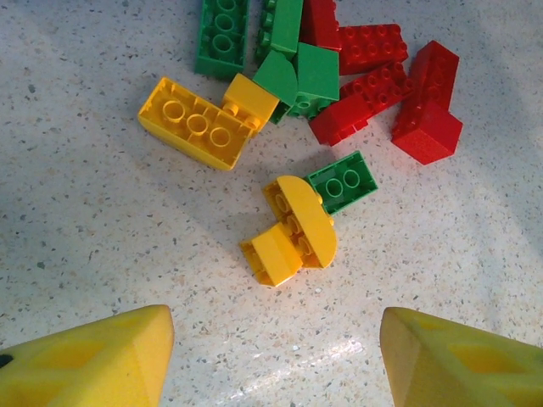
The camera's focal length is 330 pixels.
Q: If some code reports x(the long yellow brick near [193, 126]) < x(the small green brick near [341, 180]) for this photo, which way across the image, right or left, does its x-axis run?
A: right
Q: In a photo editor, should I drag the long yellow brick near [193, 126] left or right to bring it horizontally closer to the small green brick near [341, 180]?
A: right
